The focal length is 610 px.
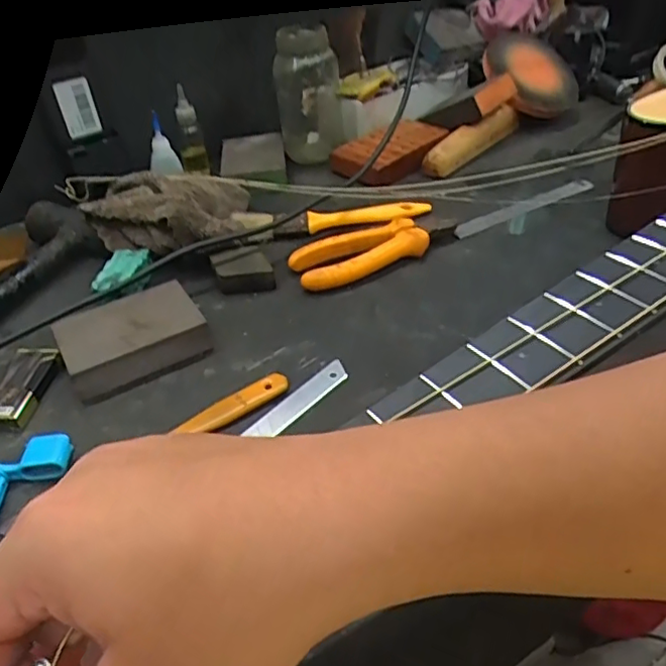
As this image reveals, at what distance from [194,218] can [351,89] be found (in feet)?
0.94

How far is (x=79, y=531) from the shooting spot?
0.17 metres

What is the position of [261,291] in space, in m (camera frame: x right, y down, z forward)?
(-0.059, -0.035, 0.511)

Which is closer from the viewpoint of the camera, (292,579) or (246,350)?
(292,579)

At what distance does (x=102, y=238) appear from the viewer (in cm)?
55.2

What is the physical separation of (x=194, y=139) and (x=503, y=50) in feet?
1.19

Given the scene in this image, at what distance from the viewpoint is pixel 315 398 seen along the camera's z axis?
16.30 inches

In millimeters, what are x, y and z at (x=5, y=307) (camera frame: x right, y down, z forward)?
(-267, -21, 499)

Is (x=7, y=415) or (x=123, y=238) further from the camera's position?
(x=123, y=238)

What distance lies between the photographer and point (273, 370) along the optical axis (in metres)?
0.43

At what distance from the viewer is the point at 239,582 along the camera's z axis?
0.17 m

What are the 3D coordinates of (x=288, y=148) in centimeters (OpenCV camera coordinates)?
(-5.1, -21.1, 70.2)

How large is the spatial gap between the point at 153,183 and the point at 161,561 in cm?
44.2

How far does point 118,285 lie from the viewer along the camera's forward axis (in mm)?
492

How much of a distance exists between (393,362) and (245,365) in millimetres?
107

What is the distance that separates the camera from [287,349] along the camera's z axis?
0.45m

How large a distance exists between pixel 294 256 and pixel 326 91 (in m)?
0.26

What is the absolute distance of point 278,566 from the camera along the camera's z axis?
0.570ft

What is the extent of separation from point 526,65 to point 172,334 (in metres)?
0.55

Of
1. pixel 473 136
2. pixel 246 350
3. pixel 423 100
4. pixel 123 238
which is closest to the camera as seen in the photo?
pixel 246 350

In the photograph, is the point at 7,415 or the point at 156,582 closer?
the point at 156,582

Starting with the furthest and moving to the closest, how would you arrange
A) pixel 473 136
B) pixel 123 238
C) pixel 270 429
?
pixel 473 136
pixel 123 238
pixel 270 429

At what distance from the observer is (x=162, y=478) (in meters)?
0.19
